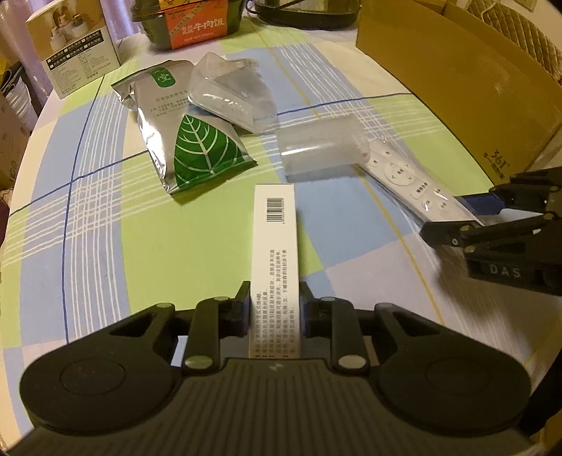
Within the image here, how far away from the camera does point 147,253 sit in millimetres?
190

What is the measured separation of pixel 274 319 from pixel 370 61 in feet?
1.317

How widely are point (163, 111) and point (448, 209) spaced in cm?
25.7

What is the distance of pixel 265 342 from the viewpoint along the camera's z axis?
120 mm

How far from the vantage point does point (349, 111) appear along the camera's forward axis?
0.271 m

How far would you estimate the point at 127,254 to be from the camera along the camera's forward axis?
189 mm

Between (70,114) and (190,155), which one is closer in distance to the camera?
(190,155)

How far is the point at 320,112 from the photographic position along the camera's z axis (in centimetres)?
26.9

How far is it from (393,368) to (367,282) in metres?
0.130

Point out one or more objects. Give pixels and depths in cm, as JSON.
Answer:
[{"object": "long white carton", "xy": [275, 260], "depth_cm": 14.2}]

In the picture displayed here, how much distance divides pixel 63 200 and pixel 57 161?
79mm

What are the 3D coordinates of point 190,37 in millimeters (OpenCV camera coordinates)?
(-146, -317, 343)

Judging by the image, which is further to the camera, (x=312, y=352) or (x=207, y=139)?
(x=207, y=139)

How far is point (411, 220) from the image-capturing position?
203 mm

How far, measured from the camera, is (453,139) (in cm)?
25.7

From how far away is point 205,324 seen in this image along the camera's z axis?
0.264 feet

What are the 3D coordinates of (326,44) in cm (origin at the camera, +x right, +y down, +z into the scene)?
(8.5, -30.2, 35.8)

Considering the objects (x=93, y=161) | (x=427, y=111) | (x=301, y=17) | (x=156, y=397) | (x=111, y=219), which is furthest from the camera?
(x=301, y=17)
